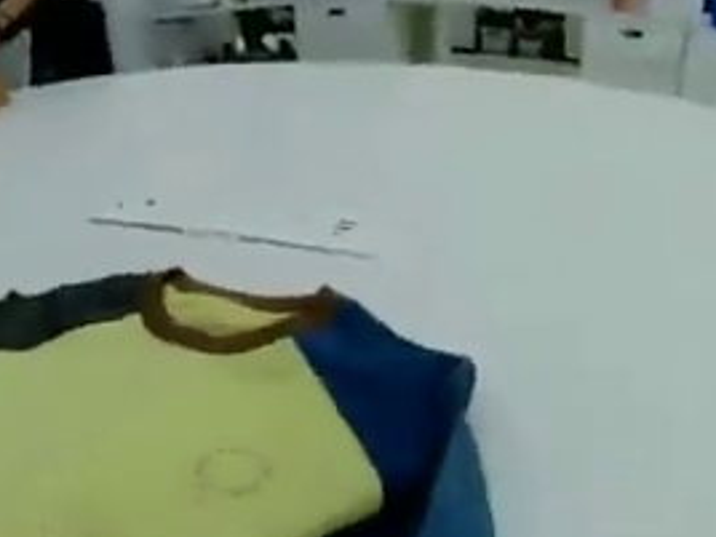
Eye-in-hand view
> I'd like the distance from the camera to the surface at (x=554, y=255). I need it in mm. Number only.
401
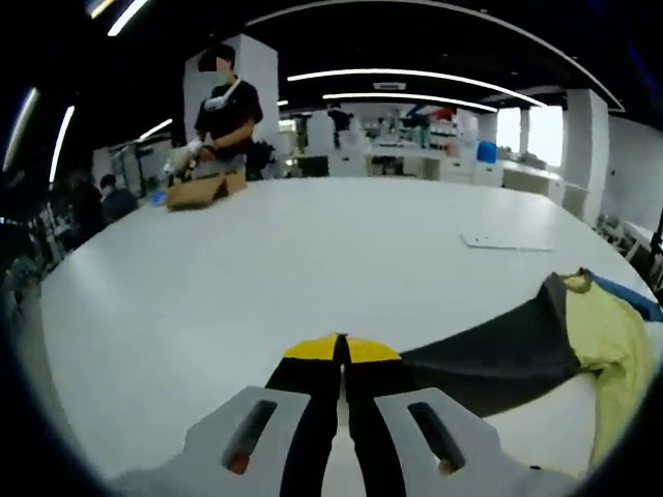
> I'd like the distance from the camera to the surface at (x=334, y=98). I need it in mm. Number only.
5092
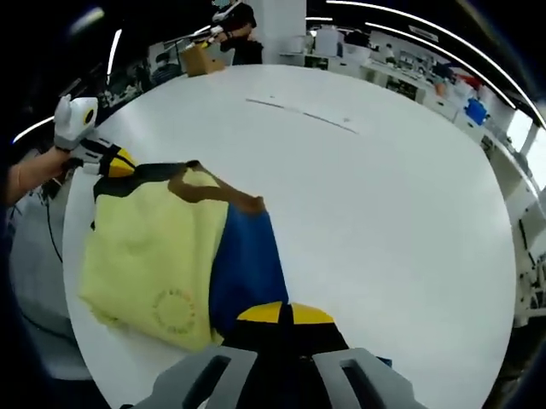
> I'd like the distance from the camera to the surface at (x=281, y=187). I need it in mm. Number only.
200
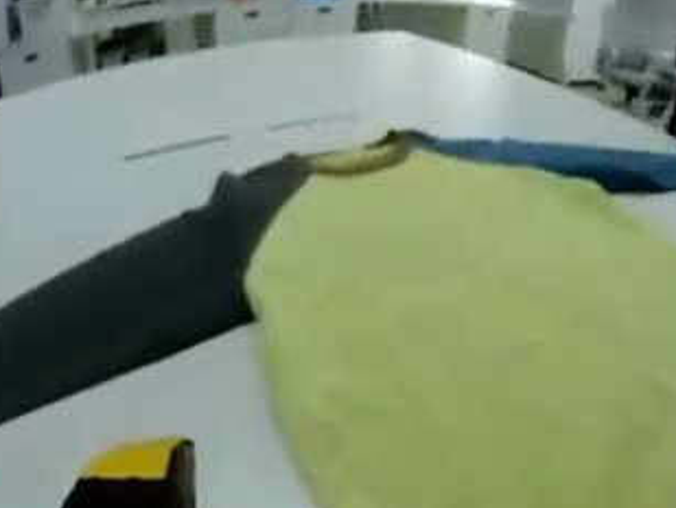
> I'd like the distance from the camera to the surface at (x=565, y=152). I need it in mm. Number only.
474
